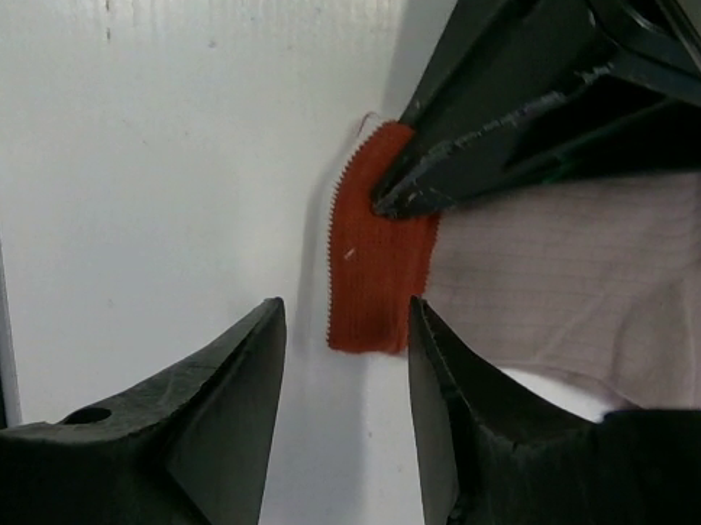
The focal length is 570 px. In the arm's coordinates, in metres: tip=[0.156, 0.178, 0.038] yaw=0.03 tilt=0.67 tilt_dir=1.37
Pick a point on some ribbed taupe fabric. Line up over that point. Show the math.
Ribbed taupe fabric: pixel (640, 287)
Where the gripper would land: (336, 294)
Gap right in the image ≈ 0.112 m
Gap up in the image ≈ -0.008 m
Image right, in the arm's axes = (cos(yaw), sin(yaw)) = (cos(0.03), sin(0.03)) = (1.000, 0.030)
Image up, in the arm's axes = (-sin(yaw), cos(yaw)) = (-0.030, 1.000)
Move = gap right × image right + gap up × image up = 0.112 × (1.000, 0.030) + (-0.008) × (-0.030, 1.000) = (0.112, -0.005) m
Target = tip + move = (0.156, 0.178) + (0.112, -0.005) = (0.268, 0.173) m
Distance to move = √(0.112² + (-0.005)²) = 0.112 m
Already lined up (within 0.02 m)? 0.112 ≥ 0.02, so no
